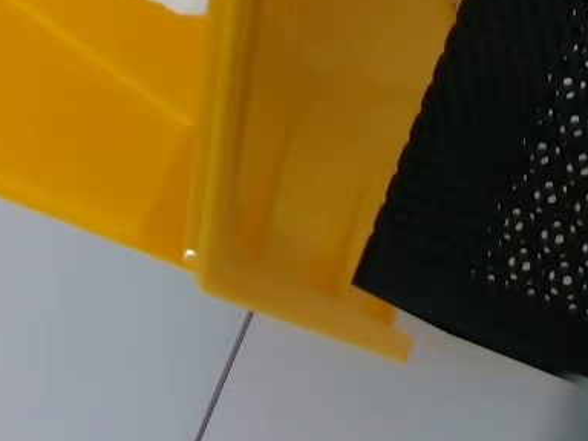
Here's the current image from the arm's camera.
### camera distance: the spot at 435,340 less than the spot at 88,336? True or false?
true

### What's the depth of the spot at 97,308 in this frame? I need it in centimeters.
about 48.0 cm

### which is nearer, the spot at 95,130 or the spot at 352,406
the spot at 95,130

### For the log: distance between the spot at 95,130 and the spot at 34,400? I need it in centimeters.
about 18.5 cm

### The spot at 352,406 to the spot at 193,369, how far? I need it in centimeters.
about 8.2 cm

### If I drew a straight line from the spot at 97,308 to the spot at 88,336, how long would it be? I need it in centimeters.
about 1.5 cm

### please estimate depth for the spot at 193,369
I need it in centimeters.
about 45.1 cm

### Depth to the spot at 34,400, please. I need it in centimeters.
about 48.0 cm

